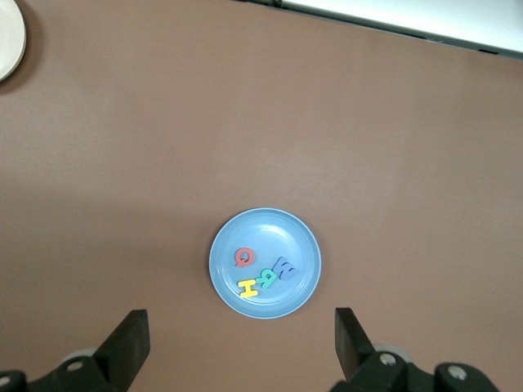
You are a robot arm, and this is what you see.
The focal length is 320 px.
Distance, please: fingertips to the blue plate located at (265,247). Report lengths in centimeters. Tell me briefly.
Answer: Around 41.1 cm, I'd say.
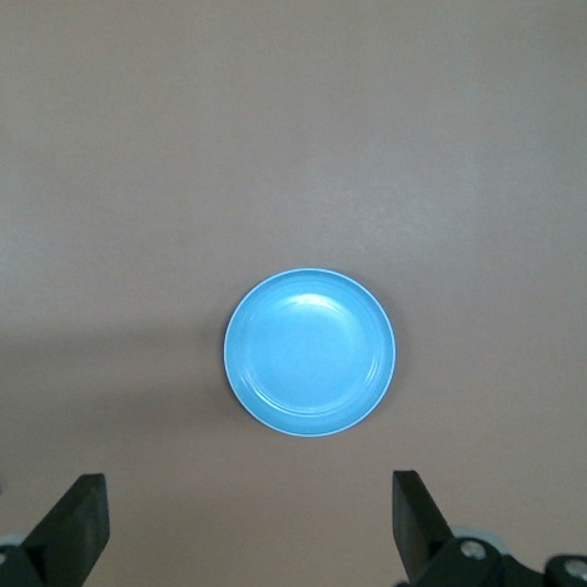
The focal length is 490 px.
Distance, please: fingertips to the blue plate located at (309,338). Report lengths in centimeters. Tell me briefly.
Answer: Around 41.2 cm, I'd say.
